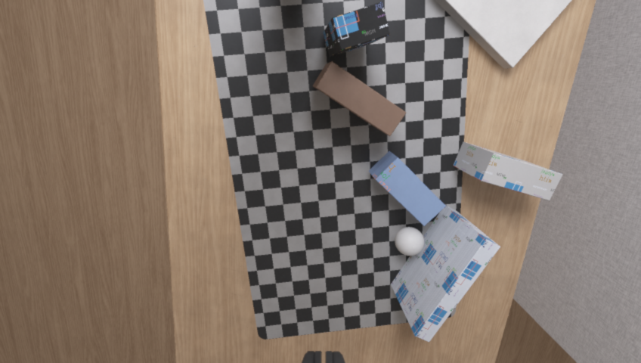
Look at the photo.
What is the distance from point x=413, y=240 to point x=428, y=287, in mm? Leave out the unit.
67

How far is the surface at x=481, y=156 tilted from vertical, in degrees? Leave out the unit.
0

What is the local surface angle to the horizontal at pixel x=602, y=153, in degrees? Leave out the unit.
90

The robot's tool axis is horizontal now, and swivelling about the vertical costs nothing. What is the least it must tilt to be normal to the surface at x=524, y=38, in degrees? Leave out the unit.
90

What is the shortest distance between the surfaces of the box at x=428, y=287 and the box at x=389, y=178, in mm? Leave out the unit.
24

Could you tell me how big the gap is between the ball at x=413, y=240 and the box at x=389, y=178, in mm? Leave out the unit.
15

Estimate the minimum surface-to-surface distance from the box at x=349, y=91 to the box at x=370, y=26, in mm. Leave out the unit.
10

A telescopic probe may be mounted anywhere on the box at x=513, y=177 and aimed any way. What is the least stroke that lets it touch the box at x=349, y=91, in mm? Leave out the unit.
124

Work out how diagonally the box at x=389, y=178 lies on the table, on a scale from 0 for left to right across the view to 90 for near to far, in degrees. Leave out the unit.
44

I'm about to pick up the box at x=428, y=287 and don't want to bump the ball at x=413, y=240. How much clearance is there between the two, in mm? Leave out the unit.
6

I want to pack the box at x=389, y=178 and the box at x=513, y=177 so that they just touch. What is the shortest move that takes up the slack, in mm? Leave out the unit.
51

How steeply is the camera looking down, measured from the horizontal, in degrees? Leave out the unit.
73

